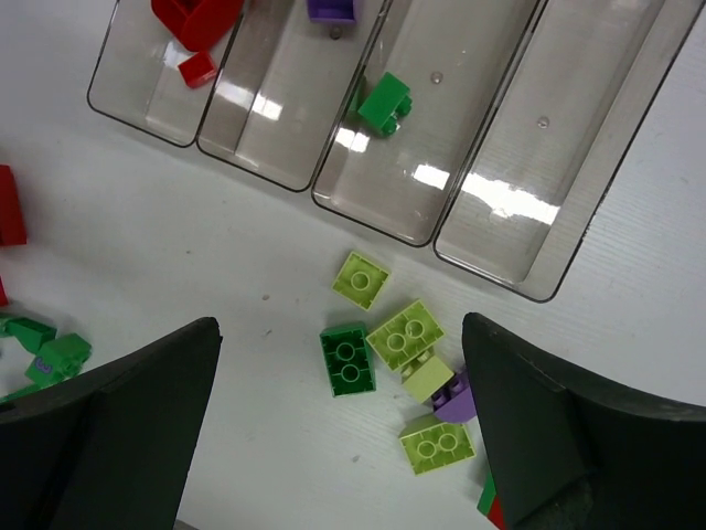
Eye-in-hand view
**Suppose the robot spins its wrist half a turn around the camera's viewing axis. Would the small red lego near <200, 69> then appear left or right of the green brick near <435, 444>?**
right

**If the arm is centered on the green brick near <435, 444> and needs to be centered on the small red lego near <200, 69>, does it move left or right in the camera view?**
left

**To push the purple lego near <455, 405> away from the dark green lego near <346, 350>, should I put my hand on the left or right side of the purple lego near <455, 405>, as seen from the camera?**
left

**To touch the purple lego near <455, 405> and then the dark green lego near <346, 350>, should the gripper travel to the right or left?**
left

